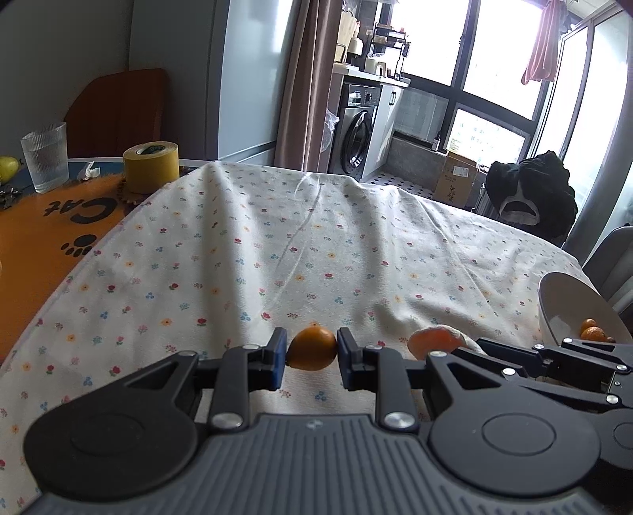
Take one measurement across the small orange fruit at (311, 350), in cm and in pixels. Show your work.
Actual size ≈ 2.2 cm
Edges: (307, 370), (317, 325)
Size in the image = √((317 − 307)² + (370 − 325)²) = 46 px
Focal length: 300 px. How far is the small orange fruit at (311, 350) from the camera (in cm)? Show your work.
Distance from the camera = focal length × actual size ÷ size in the image = 300 × 2.2 ÷ 46 = 14.3 cm
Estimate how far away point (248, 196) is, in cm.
35.7
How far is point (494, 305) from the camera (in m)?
0.266
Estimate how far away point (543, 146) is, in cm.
169.0
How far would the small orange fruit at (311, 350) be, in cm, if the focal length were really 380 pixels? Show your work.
Distance from the camera = focal length × actual size ÷ size in the image = 380 × 2.2 ÷ 46 = 18.2 cm
